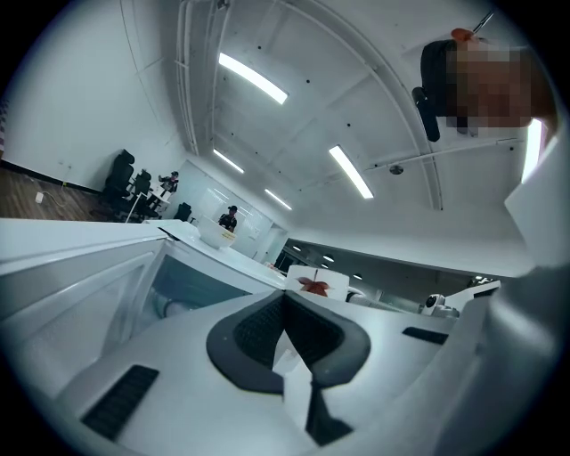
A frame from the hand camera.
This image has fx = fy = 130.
Operator: Give me the range from the camera to the cup @ (x=313, y=284).
Robot: 0.14 m
Operator: Give me the range from the camera to the spot at (x=281, y=263).
Robot: 3.96 m
Operator: Give me the range from the camera to the spot at (x=197, y=154).
Robot: 4.30 m
Operator: Give me the range from the camera to the spot at (x=384, y=178).
Robot: 2.48 m
